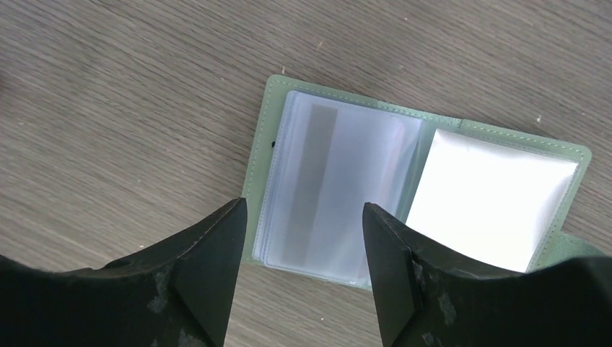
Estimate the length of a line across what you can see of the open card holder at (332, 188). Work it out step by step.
Actual size ≈ 19.6 cm
Edges: (248, 165), (592, 245)
Size in the image = √((592 − 248)² + (245 − 165)²) = 353 px
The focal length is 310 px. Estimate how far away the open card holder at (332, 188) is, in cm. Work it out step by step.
Depth = focal length × actual size / size in the image = 310 × 19.6 / 353 = 17.2 cm
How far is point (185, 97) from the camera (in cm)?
16.8
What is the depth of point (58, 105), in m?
0.172
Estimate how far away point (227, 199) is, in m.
0.176
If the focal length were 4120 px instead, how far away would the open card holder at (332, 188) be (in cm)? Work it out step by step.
Depth = focal length × actual size / size in the image = 4120 × 19.6 / 353 = 228.8 cm
